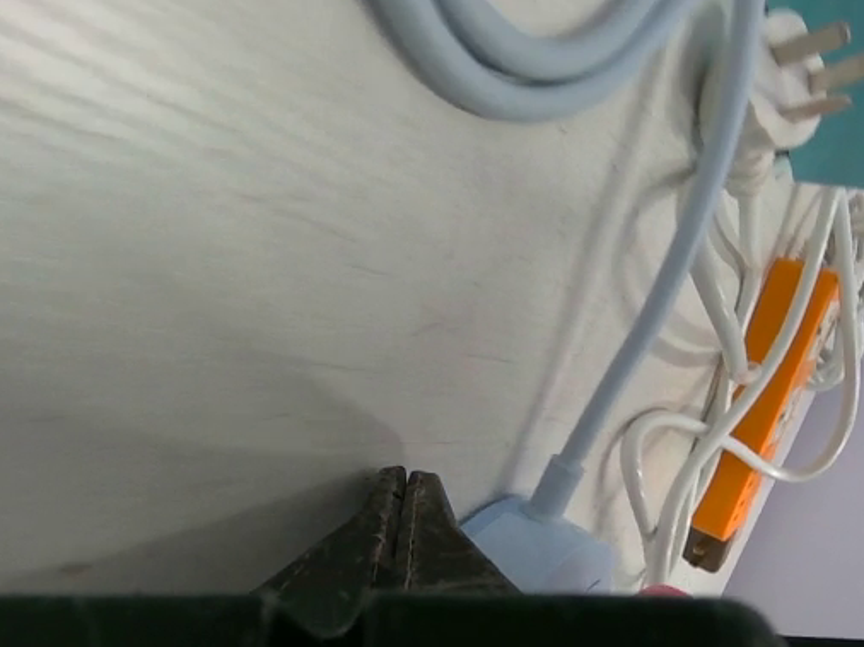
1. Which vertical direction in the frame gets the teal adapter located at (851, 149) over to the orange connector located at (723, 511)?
Down.
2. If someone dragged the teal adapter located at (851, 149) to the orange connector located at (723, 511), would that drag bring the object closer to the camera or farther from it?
Farther.
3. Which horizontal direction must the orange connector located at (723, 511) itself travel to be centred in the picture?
Left.
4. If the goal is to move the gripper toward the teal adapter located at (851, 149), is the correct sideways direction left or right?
Right.
